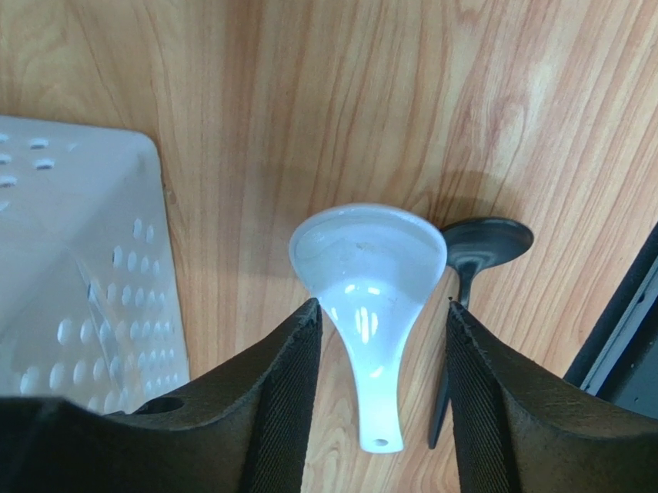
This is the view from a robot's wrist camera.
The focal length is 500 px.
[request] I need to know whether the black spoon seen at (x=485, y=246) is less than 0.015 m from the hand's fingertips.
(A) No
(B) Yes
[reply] (A)
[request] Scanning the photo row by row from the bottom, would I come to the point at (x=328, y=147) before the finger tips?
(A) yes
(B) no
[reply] (B)
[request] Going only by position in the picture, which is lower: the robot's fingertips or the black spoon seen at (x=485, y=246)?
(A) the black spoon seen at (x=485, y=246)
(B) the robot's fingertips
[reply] (B)
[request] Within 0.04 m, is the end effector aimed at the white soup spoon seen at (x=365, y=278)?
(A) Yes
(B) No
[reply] (A)
